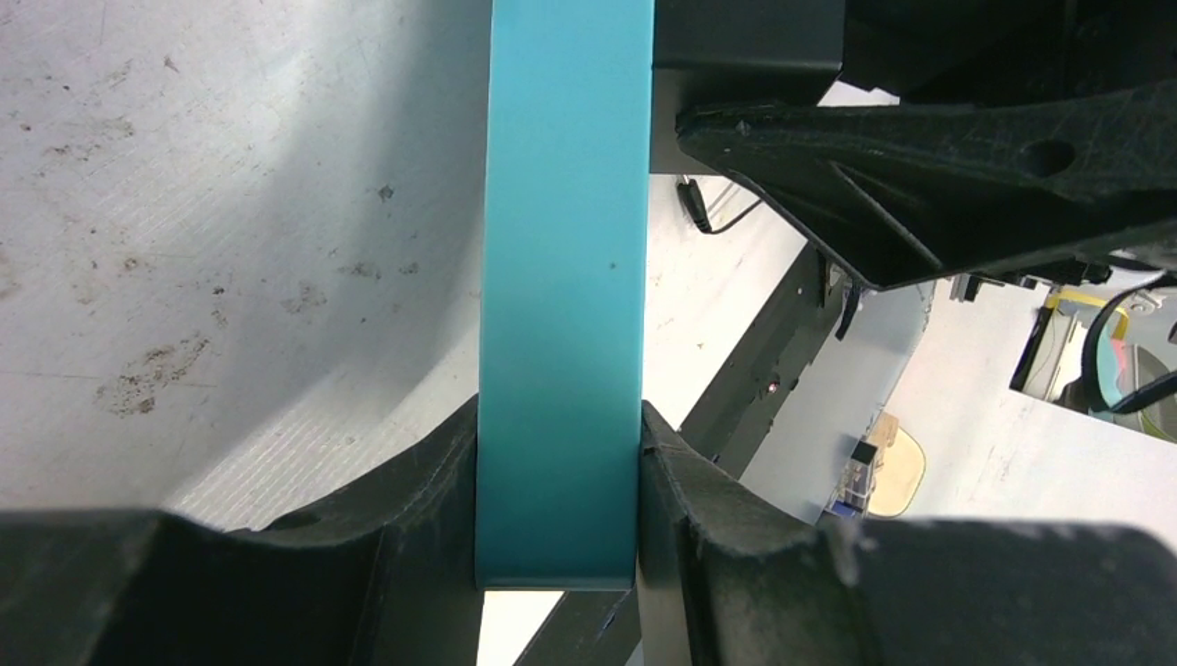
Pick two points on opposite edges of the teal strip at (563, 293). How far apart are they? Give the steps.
Real size ≈ 3.0 cm
Edge pixels: (484, 291), (643, 296)
Size in pixels = √((643 − 484)² + (296 − 291)²) = 159 px
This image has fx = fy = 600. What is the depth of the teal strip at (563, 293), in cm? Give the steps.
Depth = focal length × real size / size in pixels = 600 × 3.0 / 159 = 11.3 cm
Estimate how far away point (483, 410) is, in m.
0.112
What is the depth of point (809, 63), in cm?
13.4
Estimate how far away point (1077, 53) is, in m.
0.146
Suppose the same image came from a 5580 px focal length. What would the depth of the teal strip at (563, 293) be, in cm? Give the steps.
Depth = focal length × real size / size in pixels = 5580 × 3.0 / 159 = 105.3 cm
